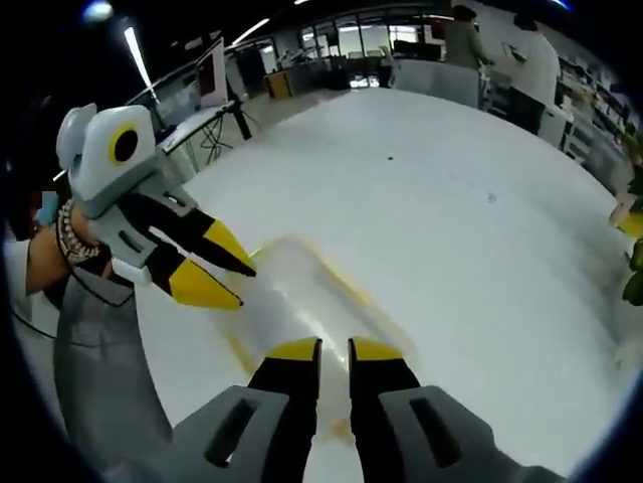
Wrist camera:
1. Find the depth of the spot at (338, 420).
Estimated at 157 mm.
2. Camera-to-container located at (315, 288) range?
About 253 mm.
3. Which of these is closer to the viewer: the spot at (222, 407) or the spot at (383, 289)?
The nearer one is the spot at (222, 407).
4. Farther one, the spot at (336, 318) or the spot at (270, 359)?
The farther one is the spot at (336, 318).
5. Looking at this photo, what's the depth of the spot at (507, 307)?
It's about 182 mm away.
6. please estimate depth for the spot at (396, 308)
219 mm from the camera.
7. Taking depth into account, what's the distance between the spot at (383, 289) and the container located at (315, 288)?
80 mm or so.
